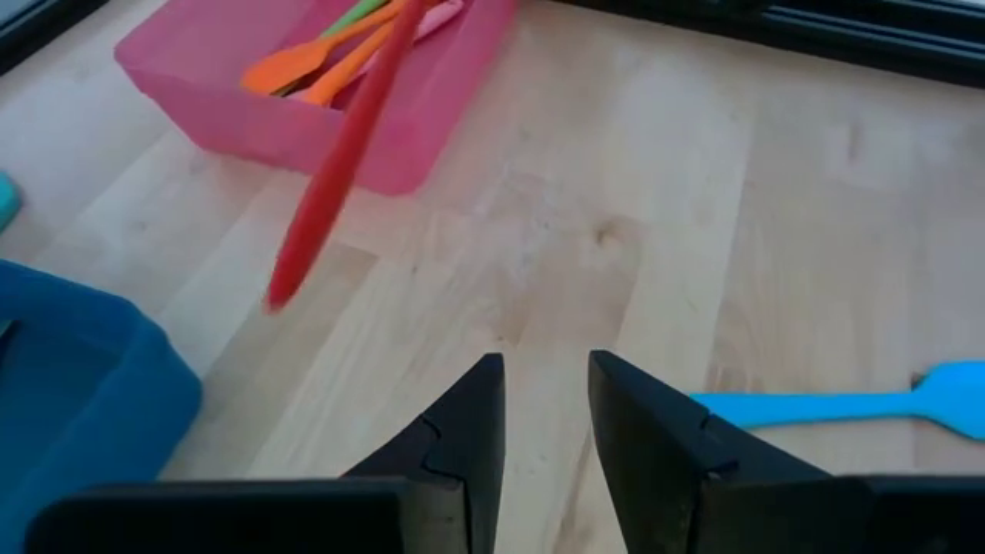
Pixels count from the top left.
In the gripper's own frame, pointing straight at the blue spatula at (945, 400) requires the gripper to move down.
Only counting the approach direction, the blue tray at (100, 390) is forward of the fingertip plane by 58 mm.
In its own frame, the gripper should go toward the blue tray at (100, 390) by 154 mm left and 43 mm down.
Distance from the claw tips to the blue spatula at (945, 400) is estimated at 240 mm.
